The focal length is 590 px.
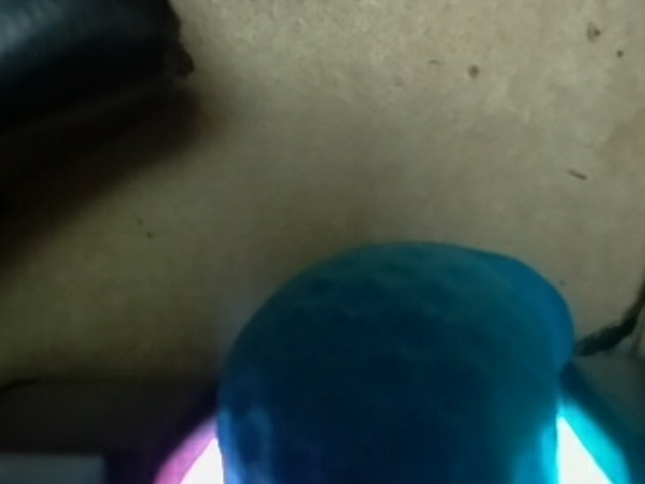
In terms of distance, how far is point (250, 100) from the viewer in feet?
0.23

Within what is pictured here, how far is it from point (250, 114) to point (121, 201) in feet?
0.06

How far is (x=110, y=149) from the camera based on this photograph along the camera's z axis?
0.235 ft

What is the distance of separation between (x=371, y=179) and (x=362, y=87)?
0.037 feet

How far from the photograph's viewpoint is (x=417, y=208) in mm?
74

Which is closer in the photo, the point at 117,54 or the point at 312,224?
the point at 117,54

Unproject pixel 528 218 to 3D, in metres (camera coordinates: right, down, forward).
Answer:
(0.027, -0.003, 0.074)

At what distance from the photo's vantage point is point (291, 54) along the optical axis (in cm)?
6.9

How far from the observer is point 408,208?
73 mm

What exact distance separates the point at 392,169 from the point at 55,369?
50mm

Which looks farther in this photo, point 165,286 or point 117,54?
point 165,286

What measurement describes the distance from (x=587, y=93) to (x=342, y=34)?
3.2cm

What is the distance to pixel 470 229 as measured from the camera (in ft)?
0.24

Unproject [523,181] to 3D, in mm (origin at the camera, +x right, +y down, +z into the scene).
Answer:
(26, -8, 73)

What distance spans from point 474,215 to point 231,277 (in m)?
0.03

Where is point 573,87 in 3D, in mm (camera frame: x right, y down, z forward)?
(32, -19, 71)

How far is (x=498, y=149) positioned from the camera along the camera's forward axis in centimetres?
7.2

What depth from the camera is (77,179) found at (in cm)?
7.2

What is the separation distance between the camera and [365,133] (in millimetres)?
71

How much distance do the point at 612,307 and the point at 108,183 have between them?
0.07m
